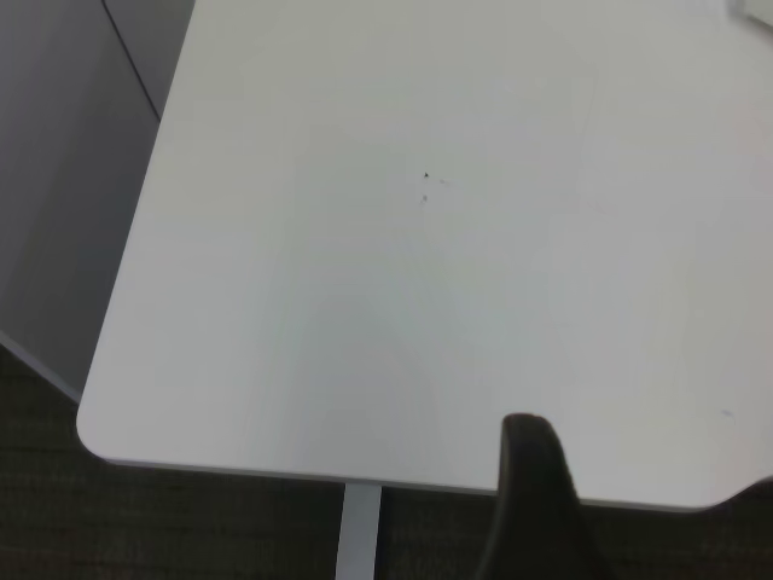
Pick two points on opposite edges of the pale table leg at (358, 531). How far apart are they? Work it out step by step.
Physical size ≈ 5.7 cm
Endpoints: (341, 530), (377, 534)
Apparent size = √((377 − 341)² + (534 − 530)²) = 36 px
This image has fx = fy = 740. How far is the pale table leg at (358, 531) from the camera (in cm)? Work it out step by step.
Distance from the camera = focal length × physical size ÷ apparent size = 740 × 5.7 ÷ 36 = 117.2 cm
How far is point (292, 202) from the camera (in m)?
0.56
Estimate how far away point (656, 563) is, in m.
1.12
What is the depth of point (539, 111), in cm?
58.9
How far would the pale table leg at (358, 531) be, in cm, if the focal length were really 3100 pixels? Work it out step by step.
Distance from the camera = focal length × physical size ÷ apparent size = 3100 × 5.7 ÷ 36 = 490.8 cm
